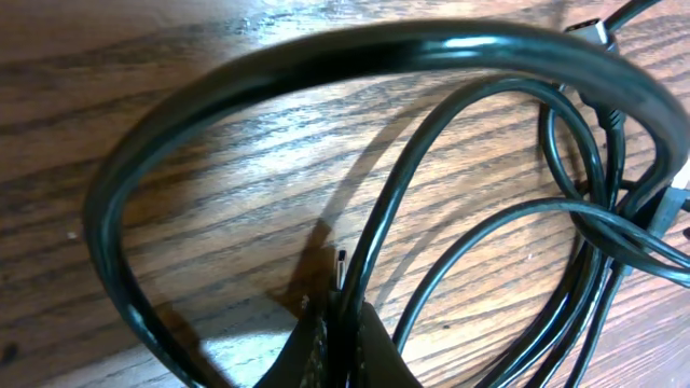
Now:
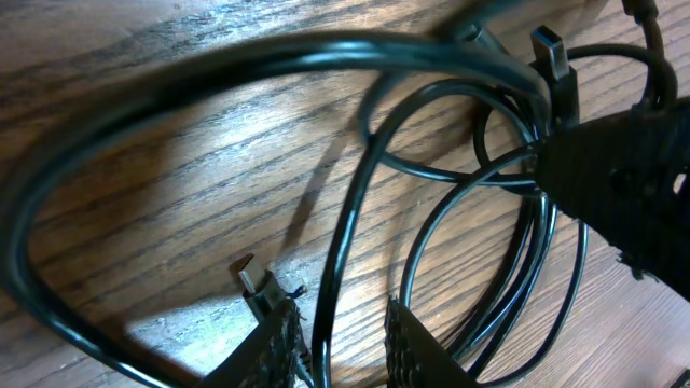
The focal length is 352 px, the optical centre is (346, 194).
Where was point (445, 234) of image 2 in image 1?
[543, 287]
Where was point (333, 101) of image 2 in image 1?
[489, 159]
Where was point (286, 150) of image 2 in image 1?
[444, 197]
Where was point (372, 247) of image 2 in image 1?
[484, 291]
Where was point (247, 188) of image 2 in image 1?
[408, 226]
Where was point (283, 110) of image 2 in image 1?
[451, 162]
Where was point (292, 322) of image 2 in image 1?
on the gripper
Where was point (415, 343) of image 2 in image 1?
on the gripper
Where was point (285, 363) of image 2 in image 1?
on the gripper
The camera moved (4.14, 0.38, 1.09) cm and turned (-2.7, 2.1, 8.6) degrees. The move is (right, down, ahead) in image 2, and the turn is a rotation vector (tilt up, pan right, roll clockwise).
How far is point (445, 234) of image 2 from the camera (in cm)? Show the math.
In image 1: (543, 287)
Lens distortion: small
With the camera's turn undone = (543, 287) rotated by (2.7, -2.1, -8.6) degrees = (535, 239)
Parallax in x = 535 − 445 = 90 px
Pixels from centre = 535 − 346 = 189 px
Depth = (focal length × move right − pixels from centre × move ahead) ÷ parallax = (352 × 4.14 − 189 × 1.09) ÷ 90 = (1457.28 − 206.01) ÷ 90 = 1251.27 ÷ 90 = 13.9 cm
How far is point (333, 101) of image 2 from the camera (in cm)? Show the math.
In image 1: (489, 159)
Lens distortion: small
With the camera's turn undone = (489, 159) rotated by (2.7, -2.1, -8.6) degrees = (467, 123)
Parallax in x = 467 − 333 = 134 px
Pixels from centre = 467 − 346 = 121 px
Depth = (focal length × move right − pixels from centre × move ahead) ÷ parallax = (352 × 4.14 − 121 × 1.09) ÷ 134 = (1457.28 − 131.89) ÷ 134 = 1325.39 ÷ 134 = 9.9 cm
